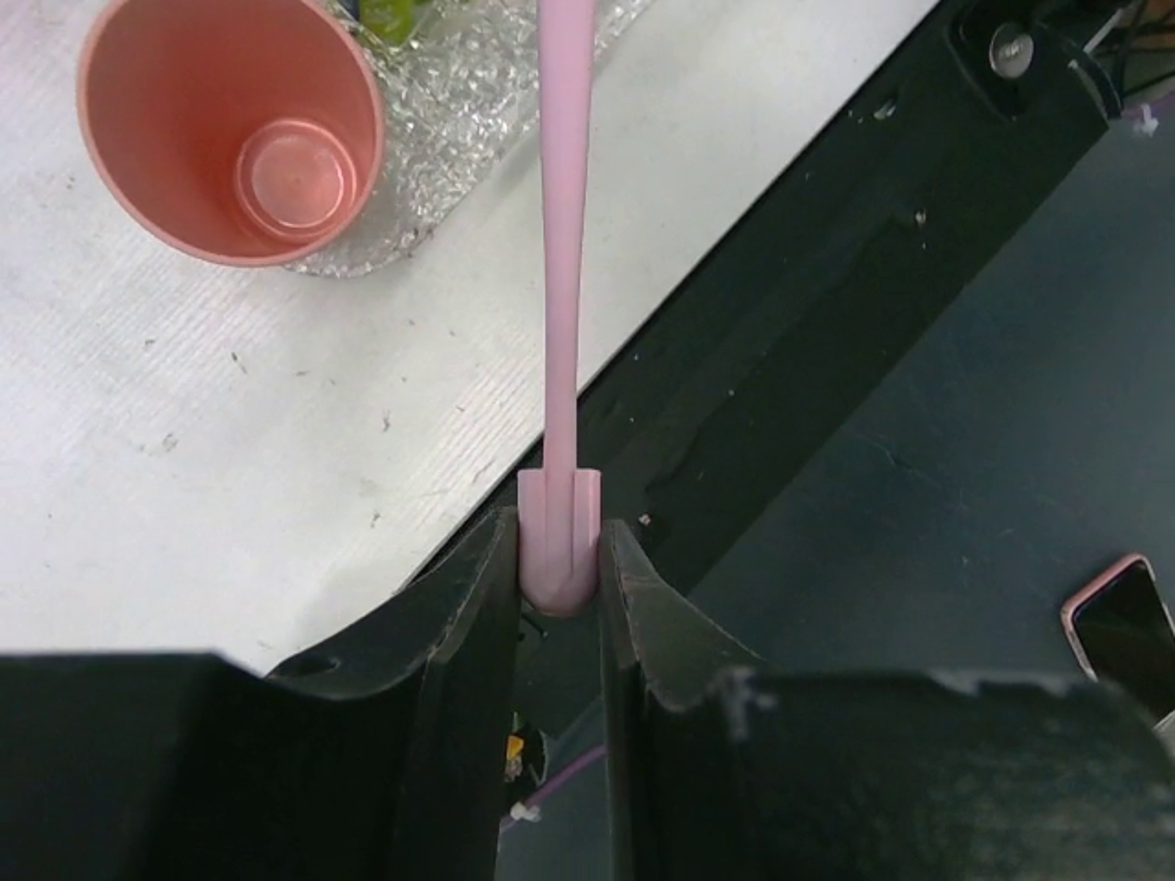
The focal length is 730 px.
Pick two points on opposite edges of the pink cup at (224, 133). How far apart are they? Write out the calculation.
Physical span ~ 8.6 cm
Opposite edges: (83, 133), (382, 133)
Span in pixels = 382 - 83 = 299 px
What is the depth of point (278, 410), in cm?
36.4
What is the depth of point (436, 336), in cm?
37.6
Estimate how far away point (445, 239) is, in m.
0.367
